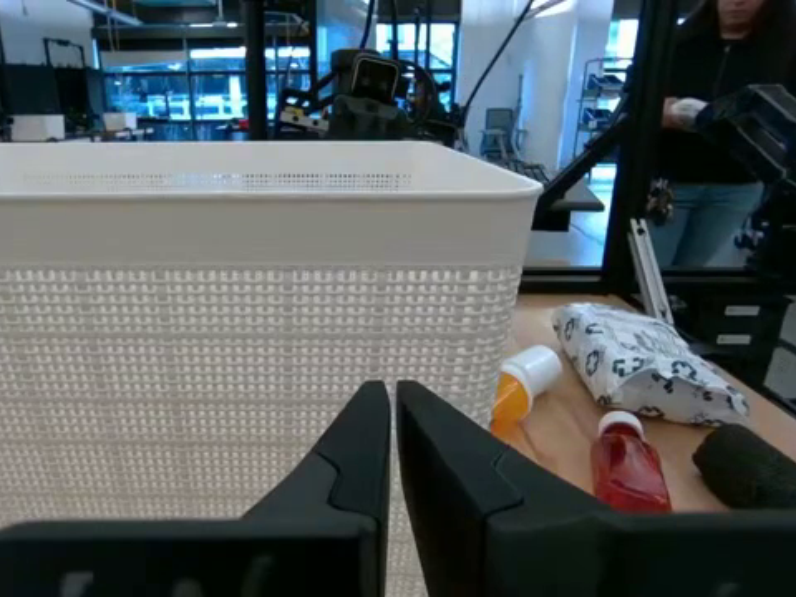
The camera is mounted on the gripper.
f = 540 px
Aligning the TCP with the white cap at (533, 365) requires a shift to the right.
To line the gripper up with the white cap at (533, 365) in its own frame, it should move 160 mm to the right and 154 mm down.
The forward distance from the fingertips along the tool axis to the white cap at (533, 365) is 325 mm.
